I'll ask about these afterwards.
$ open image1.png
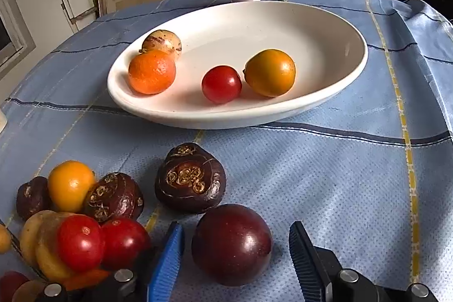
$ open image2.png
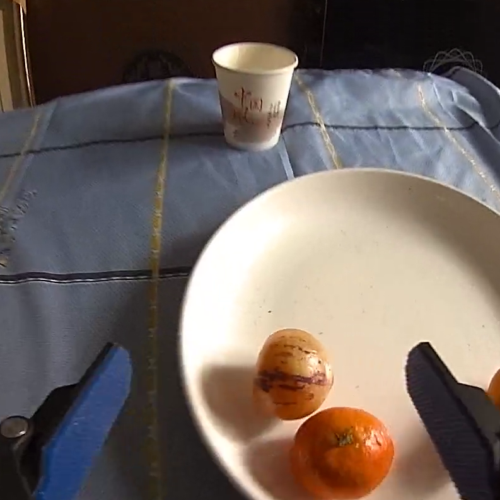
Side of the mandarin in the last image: right.
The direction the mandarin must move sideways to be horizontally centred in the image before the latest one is right.
